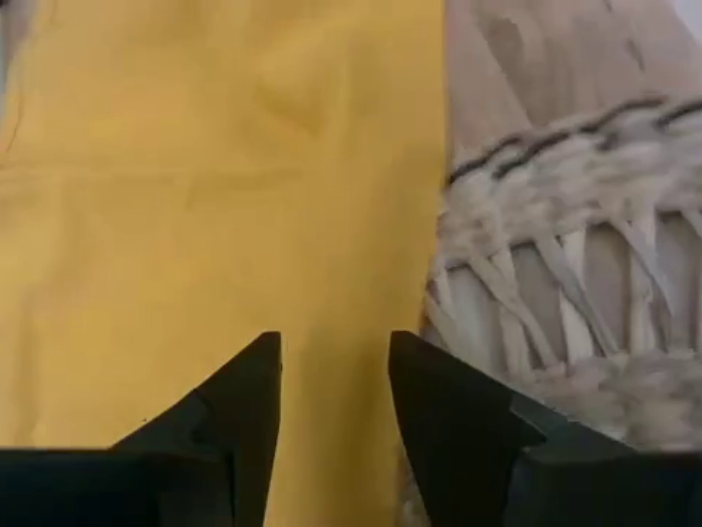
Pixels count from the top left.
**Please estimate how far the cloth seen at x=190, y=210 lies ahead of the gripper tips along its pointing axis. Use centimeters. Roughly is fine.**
8 cm.

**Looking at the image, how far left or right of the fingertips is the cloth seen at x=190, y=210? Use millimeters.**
Left by 47 mm.

